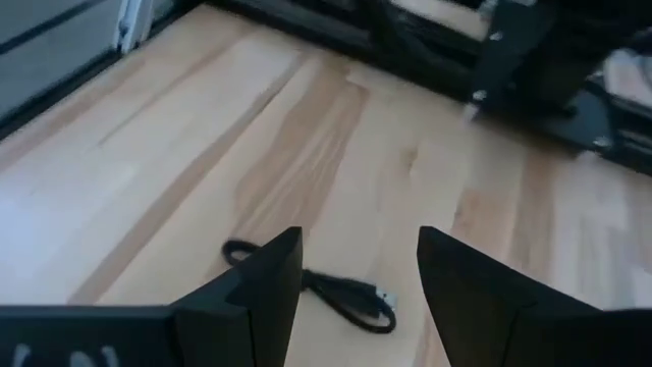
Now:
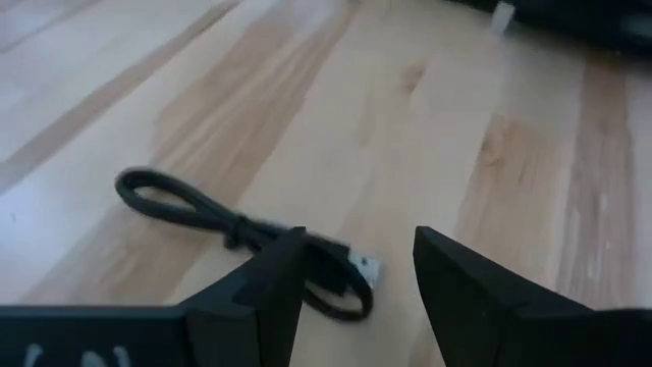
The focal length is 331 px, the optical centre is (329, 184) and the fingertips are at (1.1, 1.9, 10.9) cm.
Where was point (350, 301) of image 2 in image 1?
[383, 321]
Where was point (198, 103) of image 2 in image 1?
[262, 180]
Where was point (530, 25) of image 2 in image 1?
[489, 115]
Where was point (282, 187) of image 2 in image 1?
[328, 245]
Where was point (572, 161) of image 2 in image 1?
[513, 223]
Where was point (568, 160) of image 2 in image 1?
[511, 222]
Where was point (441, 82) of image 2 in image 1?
[429, 162]
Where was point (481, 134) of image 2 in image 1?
[455, 202]
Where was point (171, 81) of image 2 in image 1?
[241, 161]
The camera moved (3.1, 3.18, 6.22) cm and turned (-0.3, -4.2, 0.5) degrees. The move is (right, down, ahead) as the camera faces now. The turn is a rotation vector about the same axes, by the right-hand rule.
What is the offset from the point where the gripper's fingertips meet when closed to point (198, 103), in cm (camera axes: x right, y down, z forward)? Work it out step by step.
Same point in image 1: (262, 180)
Lens distortion: small
With the camera's turn undone = (262, 180) rotated by (0.3, 4.2, -0.5) degrees = (287, 179)
Shift in x = 287 - 198 = 89 px
Pixels from centre = 287 - 329 = -42 px
Depth = (focal length · move right - pixels from centre · move ahead) / shift = (331 · 3.1 - (-42) · 6.22) / 89 = (1026.1 - (-261.24)) / 89 = 1287.34 / 89 = 14.5 cm
Right of the camera = (x - centre x) · depth / focal length = (198 - 329) · 14.5 / 331 = -5.7 cm
Down from the camera = (y - centre y) · depth / focal length = (103 - 184) · 14.5 / 331 = -3.5 cm
Offset = (right, down, depth) - fingertips = (-5.7, -3.5, 14.5) - (1.1, 1.9, 10.9) = (-6.8, -5.4, 3.6) cm
Is that point where the fingertips would close? no
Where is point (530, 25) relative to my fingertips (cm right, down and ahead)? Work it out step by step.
Same point in image 1: (489, 115)
Lens distortion: small
With the camera's turn undone = (489, 115) rotated by (0.3, 4.2, -0.5) degrees = (520, 109)
Shift in y = 109 - 25 = 84 px
Pixels from centre = 109 - 184 = -75 px
Depth = (focal length · move down - pixels from centre · move ahead) / shift = (331 · 3.18 - (-75) · 6.22) / 84 = (1052.58 - (-466.5)) / 84 = 1519.08 / 84 = 18.1 cm
Right of the camera ≈ 11.2 cm
Down from the camera ≈ -8.8 cm
Offset = (right, down, depth) - fingertips = (11.2, -8.8, 18.1) - (1.1, 1.9, 10.9) = (10.1, -10.7, 7.2) cm
Is that point where the fingertips would close? no
